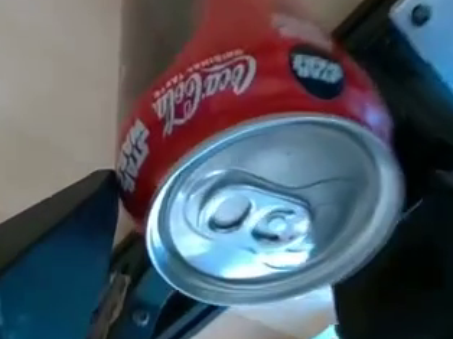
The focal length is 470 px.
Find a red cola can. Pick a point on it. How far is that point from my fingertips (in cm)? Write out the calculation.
Where the fingertips would meet: pixel (282, 189), depth ≈ 10.9 cm
Red cola can: pixel (257, 168), depth ≈ 9.0 cm
Ahead = object depth − fingertip depth = 9.0 − 10.9 = -1.9 cm
Right of the fingertips ≈ -0.7 cm
Down from the fingertips ≈ -0.7 cm
Straight-line distance = √(ahead² + right² + down²) = √((-1.9)² + (-0.7)² + (-0.7)²) = 2.1 cm
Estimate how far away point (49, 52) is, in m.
0.196
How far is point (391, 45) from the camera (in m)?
0.191
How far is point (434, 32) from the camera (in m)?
0.192
